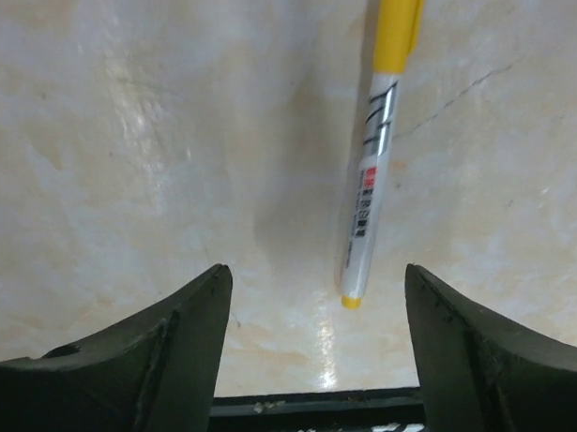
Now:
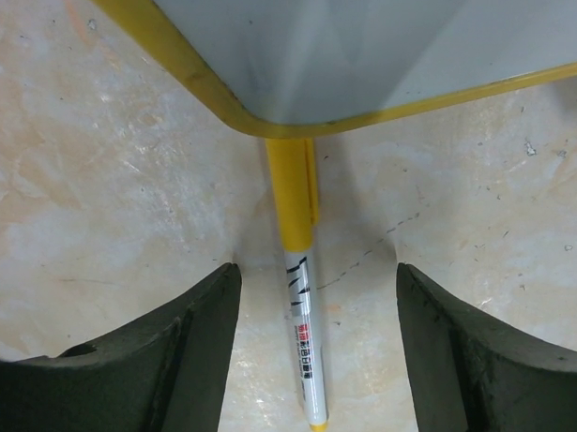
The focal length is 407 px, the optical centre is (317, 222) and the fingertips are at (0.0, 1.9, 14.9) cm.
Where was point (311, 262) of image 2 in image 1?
[397, 96]
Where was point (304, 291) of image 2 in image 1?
[384, 126]
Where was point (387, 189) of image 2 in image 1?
[487, 30]
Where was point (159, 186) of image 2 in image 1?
out of view
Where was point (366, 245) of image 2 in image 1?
[449, 94]
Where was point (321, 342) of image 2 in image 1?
[377, 202]
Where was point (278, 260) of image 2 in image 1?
[359, 91]
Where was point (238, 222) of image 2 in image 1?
[327, 41]
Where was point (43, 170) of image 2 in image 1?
out of view
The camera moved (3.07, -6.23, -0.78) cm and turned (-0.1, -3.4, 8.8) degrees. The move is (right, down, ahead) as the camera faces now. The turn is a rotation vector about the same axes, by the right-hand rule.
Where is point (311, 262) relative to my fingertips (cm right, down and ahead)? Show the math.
Same point in image 1: (397, 96)
Lens distortion: small
Without the rotation = (397, 96) rotated by (0.1, 3.4, -8.8) degrees = (402, 81)
Disparity in y = 81 - 262 = -181 px
Pixels from centre = 81 - 222 = -141 px
Depth = (focal length · move down - pixels from centre · move ahead) / disparity = (407 · (-6.23) - (-141) · (-0.78)) / (-181) = (-2535.61 - 109.98) / (-181) = -2645.59 / (-181) = 14.6 cm
Right of the camera = (x - centre x) · depth / focal length = (311 - 317) · 14.6 / 407 = -0.2 cm
Down from the camera = (y - centre y) · depth / focal length = (262 - 222) · 14.6 / 407 = 1.4 cm
Offset = (right, down, depth) - fingertips = (-0.2, 1.4, 14.6) - (0.0, 1.9, 14.9) = (-0.2, -0.5, -0.3) cm
Between the fingers? yes
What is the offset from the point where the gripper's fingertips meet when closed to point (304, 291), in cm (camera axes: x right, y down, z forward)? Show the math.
Same point in image 1: (384, 126)
Lens distortion: small
Without the rotation = (384, 126) rotated by (0.1, 3.4, -8.8) degrees = (393, 113)
Disparity in y = 113 - 291 = -178 px
Pixels from centre = 113 - 222 = -109 px
Depth = (focal length · move down - pixels from centre · move ahead) / disparity = (407 · (-6.23) - (-109) · (-0.78)) / (-178) = (-2535.61 - 85.02) / (-178) = -2620.63 / (-178) = 14.7 cm
Right of the camera = (x - centre x) · depth / focal length = (304 - 317) · 14.7 / 407 = -0.5 cm
Down from the camera = (y - centre y) · depth / focal length = (291 - 222) · 14.7 / 407 = 2.5 cm
Offset = (right, down, depth) - fingertips = (-0.5, 2.5, 14.7) - (0.0, 1.9, 14.9) = (-0.5, 0.6, -0.2) cm
Between the fingers? yes
